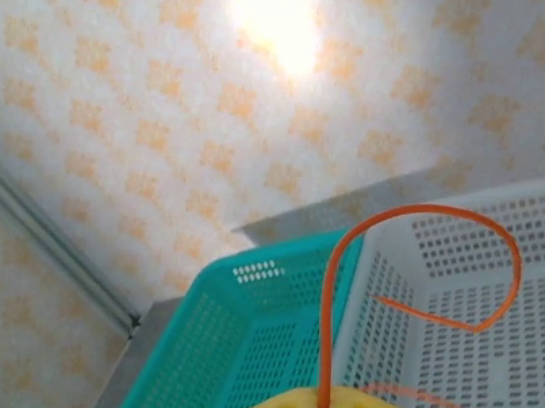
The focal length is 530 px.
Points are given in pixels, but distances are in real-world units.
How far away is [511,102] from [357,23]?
193mm

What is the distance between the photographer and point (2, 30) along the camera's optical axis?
70.7 cm

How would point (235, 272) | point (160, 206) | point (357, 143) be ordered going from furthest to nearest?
point (160, 206) > point (235, 272) > point (357, 143)

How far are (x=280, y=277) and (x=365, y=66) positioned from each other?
0.30 meters

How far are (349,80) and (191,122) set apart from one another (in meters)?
0.22

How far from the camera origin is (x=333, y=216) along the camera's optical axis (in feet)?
2.44

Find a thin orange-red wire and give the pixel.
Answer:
[423, 207]

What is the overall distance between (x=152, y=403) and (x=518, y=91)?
1.794 ft

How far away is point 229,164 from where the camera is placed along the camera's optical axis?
73.8cm

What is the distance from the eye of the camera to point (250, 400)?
2.136ft

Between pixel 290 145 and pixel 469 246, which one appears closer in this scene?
pixel 469 246

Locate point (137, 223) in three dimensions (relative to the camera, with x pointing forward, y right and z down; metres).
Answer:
(0.860, -0.211, 0.032)

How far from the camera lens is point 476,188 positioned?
25.54 inches

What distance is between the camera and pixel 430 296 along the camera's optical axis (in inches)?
24.60

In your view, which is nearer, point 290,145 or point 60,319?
point 290,145

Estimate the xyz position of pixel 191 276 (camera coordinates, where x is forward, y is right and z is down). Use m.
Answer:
(0.906, -0.134, 0.122)

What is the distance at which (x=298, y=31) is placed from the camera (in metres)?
0.60

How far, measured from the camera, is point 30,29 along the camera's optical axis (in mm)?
693
